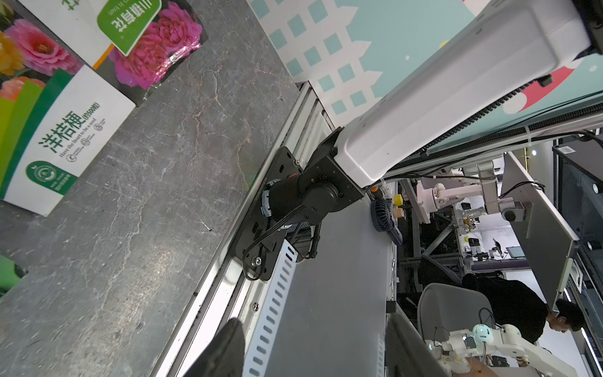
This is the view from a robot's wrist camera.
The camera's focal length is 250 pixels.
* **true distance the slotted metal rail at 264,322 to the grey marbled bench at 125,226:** 19 cm
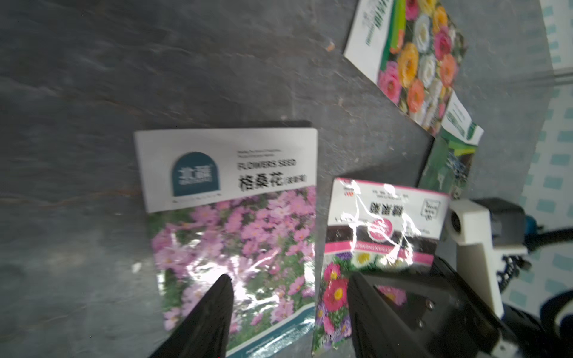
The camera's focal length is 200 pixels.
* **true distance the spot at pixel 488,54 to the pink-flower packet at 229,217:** 43 cm
